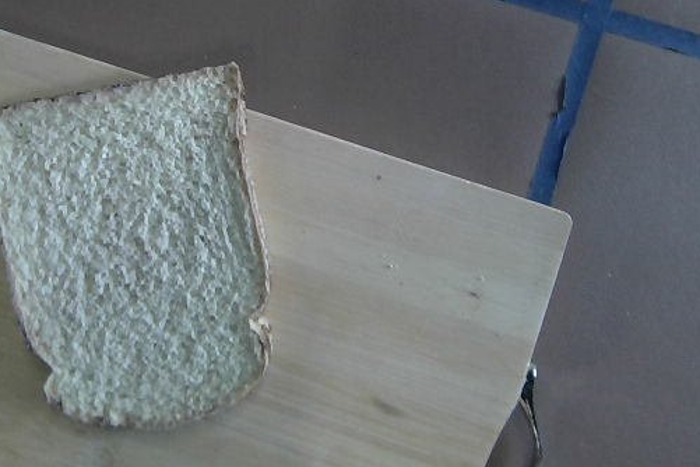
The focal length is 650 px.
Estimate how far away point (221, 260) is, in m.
0.235
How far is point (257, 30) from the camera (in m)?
0.262
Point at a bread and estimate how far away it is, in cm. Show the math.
Location: (122, 190)
Edge pixels: (106, 90), (169, 425)
Size in pixels = sqrt((169 - 106)^2 + (425 - 90)^2) = 341 px
True size: about 12.4 cm
Depth = focal length * true size / size in pixels = 650 * 12.4 / 341 = 23.6 cm
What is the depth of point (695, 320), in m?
0.242
